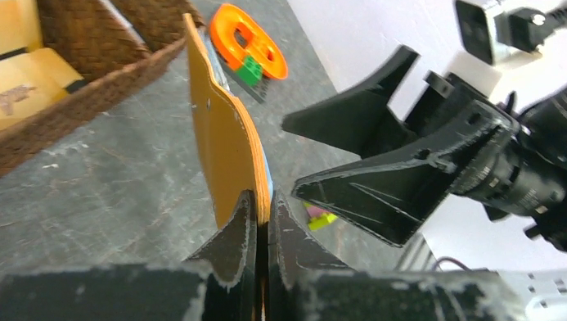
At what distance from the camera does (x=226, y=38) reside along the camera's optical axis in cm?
48.1

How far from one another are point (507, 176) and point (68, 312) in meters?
0.288

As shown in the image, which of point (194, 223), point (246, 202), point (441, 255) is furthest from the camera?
point (441, 255)

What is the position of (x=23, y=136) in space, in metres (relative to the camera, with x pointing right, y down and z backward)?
(-0.147, -0.014, -0.192)

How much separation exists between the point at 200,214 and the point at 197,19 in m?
0.197

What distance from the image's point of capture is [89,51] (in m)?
0.283

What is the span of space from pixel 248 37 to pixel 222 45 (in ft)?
0.293

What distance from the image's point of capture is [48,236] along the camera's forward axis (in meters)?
0.234

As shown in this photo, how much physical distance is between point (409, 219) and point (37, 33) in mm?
310

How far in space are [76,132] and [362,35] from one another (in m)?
0.673

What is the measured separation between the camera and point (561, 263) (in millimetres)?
684

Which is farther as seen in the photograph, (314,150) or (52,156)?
(314,150)

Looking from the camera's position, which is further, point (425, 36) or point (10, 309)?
point (425, 36)

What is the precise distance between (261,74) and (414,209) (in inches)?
13.34

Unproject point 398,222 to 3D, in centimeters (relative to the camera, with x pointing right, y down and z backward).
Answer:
(7.3, 4.0, -23.1)

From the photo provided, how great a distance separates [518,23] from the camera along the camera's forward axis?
211 mm

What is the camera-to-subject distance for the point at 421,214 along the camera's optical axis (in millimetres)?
222

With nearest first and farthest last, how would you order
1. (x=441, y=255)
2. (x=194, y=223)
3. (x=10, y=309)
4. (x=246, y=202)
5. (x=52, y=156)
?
1. (x=10, y=309)
2. (x=246, y=202)
3. (x=52, y=156)
4. (x=194, y=223)
5. (x=441, y=255)

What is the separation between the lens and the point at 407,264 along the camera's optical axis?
67.2cm

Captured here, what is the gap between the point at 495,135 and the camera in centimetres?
19.1

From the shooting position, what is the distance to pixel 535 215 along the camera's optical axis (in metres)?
0.292

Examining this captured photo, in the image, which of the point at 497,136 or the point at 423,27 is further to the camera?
the point at 423,27

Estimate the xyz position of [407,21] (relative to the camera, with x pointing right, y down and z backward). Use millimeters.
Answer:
(261, -292, -747)
